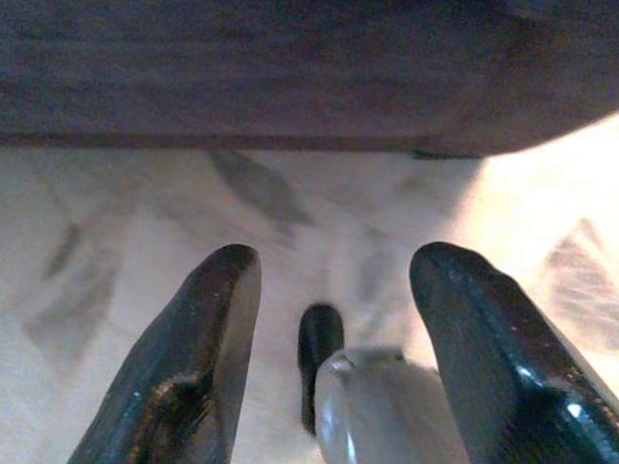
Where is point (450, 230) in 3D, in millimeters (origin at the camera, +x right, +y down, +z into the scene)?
(226, -2, 650)

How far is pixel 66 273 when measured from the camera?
0.655 m

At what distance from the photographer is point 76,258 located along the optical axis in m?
0.659

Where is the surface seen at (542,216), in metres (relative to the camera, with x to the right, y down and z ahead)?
(0.379, -0.025, 0.659)

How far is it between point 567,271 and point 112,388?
73.7 centimetres

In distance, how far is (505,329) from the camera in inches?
2.48

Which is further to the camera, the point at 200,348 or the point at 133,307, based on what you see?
the point at 133,307

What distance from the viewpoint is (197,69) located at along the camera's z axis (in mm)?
272

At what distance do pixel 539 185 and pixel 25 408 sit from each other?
0.889 m

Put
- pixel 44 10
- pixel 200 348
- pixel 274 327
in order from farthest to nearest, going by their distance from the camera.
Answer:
1. pixel 274 327
2. pixel 44 10
3. pixel 200 348

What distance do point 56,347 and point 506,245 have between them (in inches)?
28.79

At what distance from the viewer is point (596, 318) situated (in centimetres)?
63.9

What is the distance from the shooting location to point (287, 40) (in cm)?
24.1

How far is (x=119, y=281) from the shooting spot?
2.129 ft

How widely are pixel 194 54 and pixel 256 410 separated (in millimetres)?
523

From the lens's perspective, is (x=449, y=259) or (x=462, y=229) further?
(x=462, y=229)

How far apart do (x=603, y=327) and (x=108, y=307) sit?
78.3cm

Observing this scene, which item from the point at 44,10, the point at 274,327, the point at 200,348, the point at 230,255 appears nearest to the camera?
the point at 200,348

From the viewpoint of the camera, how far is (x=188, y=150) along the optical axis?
684mm

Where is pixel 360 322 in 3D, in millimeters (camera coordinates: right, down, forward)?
(79, 140, 630)

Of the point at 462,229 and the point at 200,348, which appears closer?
the point at 200,348

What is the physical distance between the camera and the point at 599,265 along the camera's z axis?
649 mm
